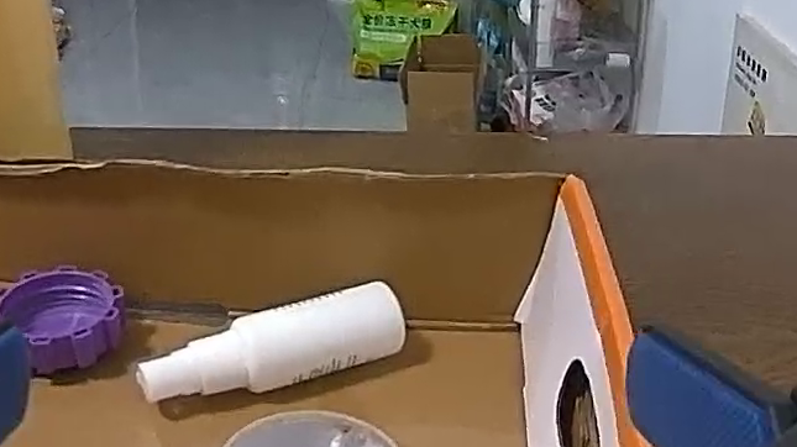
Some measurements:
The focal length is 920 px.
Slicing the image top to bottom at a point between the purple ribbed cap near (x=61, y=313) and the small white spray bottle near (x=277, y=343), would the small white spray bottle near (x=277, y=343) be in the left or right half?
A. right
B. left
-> A
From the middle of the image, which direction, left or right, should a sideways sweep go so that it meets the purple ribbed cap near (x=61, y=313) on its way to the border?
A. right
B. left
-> B
